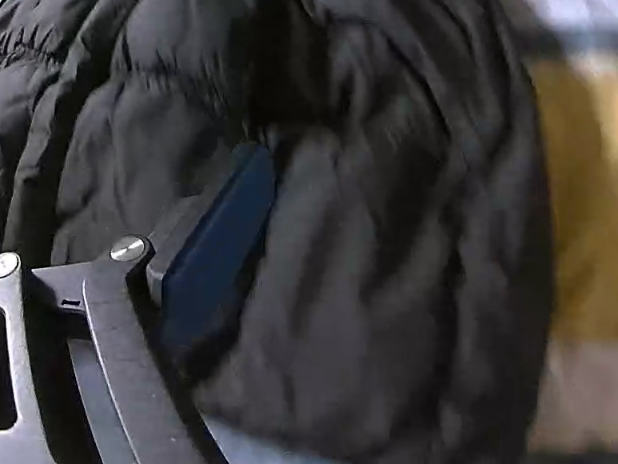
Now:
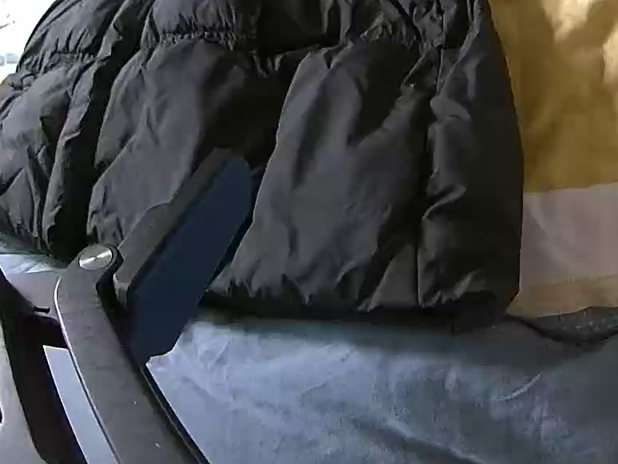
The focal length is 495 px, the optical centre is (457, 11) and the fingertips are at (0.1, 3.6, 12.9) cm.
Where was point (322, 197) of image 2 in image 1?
[326, 358]
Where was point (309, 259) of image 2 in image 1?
[310, 423]
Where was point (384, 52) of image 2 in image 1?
[408, 174]
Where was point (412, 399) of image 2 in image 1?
out of view
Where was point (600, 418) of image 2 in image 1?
out of view
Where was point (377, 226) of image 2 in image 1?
[390, 412]
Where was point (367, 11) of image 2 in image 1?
[388, 91]
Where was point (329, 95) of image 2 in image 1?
[337, 217]
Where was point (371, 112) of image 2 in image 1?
[387, 253]
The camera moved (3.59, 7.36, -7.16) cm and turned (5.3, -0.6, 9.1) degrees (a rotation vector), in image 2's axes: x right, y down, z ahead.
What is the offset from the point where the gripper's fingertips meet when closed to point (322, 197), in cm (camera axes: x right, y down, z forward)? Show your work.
Match in image 1: (326, 358)
Lens distortion: too large to triangulate
Estimated depth ≈ 22.3 cm
Right of the camera ≈ -6.6 cm
Down from the camera ≈ 9.1 cm
Offset = (right, down, depth) - fingertips = (-6.6, 9.1, 22.3) - (0.1, 3.6, 12.9) = (-6.7, 5.5, 9.4) cm
If I closed now, would that point be between the fingertips? no
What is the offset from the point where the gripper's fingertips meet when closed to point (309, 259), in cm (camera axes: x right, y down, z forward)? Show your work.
Match in image 1: (310, 423)
Lens distortion: too large to triangulate
Estimated depth ≈ 20.5 cm
Right of the camera ≈ -7.0 cm
Down from the camera ≈ 11.7 cm
Offset = (right, down, depth) - fingertips = (-7.0, 11.7, 20.5) - (0.1, 3.6, 12.9) = (-7.1, 8.1, 7.6) cm
If I closed now, would that point be between the fingertips? no
